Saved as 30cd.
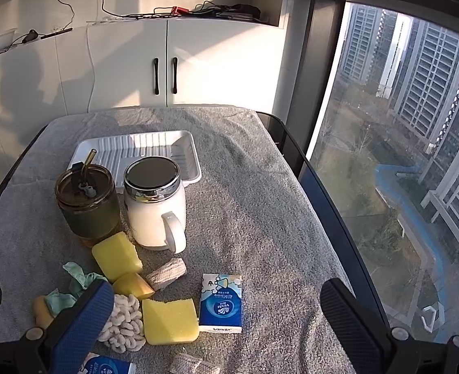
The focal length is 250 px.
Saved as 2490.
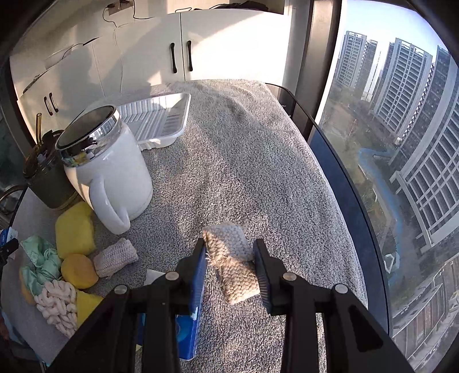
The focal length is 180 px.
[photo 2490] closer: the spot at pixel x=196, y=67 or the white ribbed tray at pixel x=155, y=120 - the white ribbed tray at pixel x=155, y=120
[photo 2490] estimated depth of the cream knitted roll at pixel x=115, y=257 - 13.9 centimeters
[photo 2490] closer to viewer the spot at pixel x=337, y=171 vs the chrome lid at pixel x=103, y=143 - the chrome lid at pixel x=103, y=143
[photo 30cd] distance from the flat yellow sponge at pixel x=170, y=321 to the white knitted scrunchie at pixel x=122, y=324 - 5.7 centimeters
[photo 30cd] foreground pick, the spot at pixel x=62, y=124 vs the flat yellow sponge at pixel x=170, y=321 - the flat yellow sponge at pixel x=170, y=321
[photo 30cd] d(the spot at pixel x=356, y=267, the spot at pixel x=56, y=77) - 99.5 centimeters
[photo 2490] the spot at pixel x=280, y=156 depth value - 25.8 centimeters
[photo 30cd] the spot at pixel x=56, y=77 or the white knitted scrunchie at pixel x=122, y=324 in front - the white knitted scrunchie at pixel x=122, y=324
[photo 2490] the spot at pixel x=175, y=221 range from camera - 18.8 centimeters
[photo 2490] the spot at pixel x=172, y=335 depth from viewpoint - 4.5 centimeters
